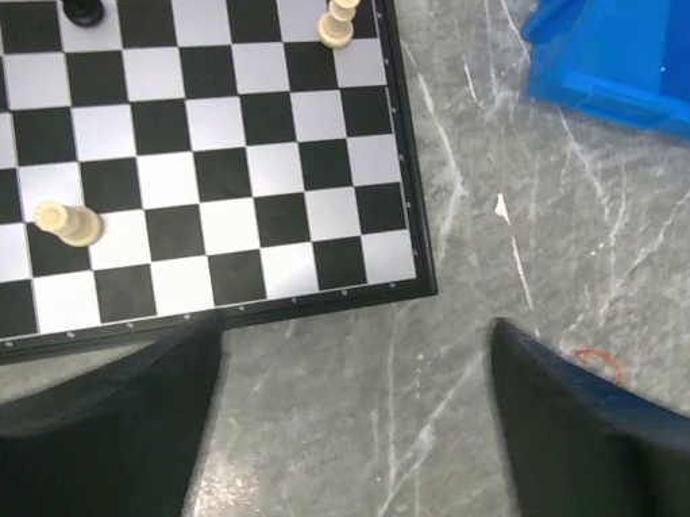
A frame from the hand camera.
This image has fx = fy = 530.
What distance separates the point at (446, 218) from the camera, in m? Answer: Roughly 0.413 meters.
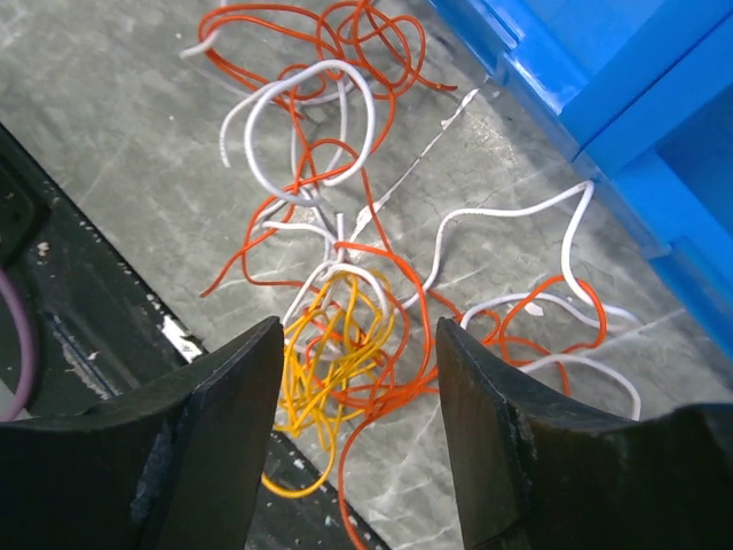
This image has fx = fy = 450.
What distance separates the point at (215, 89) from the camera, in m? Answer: Roughly 0.239 meters.
